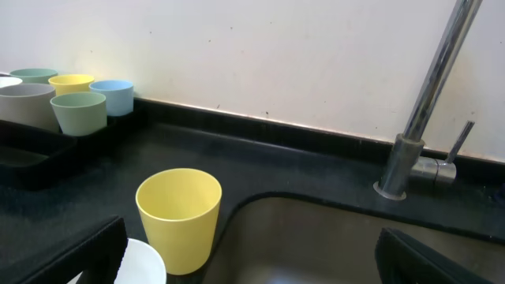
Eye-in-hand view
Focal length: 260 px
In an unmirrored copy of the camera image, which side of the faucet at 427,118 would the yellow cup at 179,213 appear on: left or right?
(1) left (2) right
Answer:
(1)
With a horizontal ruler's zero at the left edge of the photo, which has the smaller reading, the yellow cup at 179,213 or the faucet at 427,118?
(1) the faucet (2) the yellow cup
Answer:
(2)
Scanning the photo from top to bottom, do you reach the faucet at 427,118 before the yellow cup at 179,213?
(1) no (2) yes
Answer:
(2)
